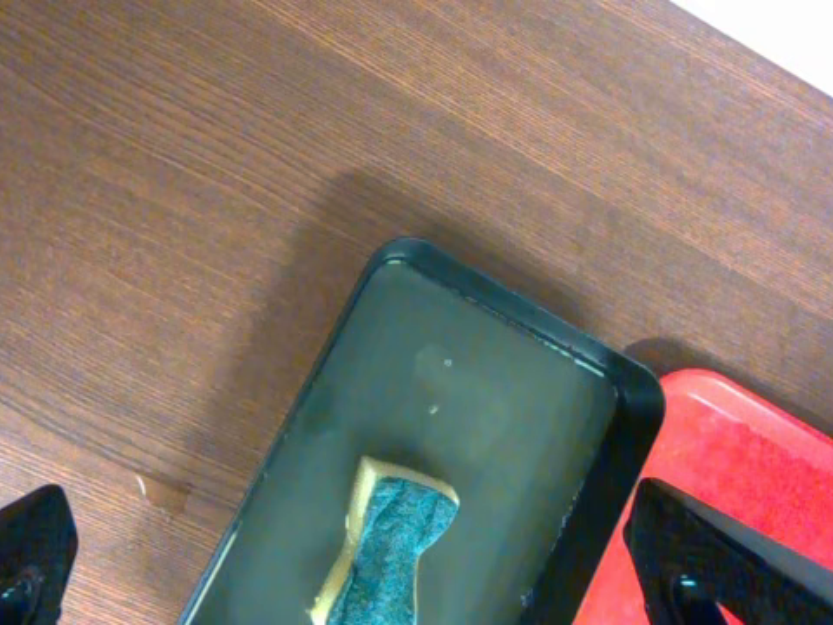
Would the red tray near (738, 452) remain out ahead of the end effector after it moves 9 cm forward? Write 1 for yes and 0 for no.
1
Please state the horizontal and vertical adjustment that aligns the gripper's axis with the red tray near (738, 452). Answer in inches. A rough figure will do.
10 right, 7 down
